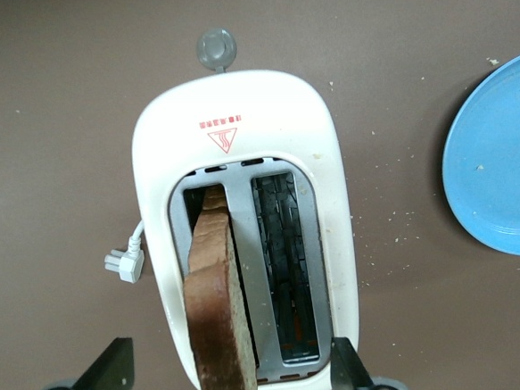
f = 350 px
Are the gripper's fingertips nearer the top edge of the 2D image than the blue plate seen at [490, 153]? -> No
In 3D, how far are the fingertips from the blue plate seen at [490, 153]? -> 327 mm
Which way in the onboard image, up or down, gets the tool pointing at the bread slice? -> Up
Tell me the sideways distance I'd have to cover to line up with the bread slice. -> Left 4 mm
